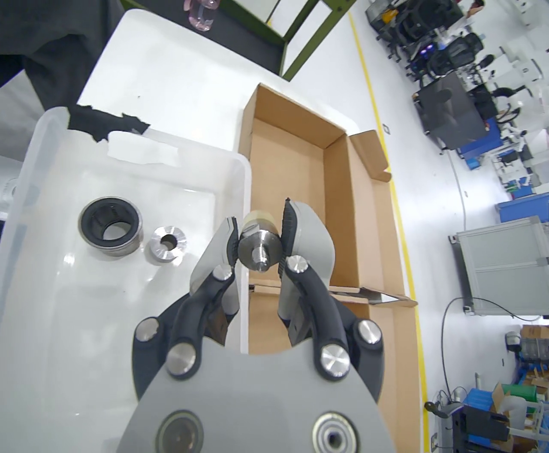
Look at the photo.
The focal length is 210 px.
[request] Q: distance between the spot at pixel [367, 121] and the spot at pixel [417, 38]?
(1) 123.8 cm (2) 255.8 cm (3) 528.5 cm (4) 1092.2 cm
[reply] 2
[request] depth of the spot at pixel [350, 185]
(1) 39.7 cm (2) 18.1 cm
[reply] 1
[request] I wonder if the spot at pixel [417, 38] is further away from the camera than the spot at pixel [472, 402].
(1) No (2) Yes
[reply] 2
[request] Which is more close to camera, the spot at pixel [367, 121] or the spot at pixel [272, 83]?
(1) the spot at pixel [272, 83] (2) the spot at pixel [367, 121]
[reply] 1
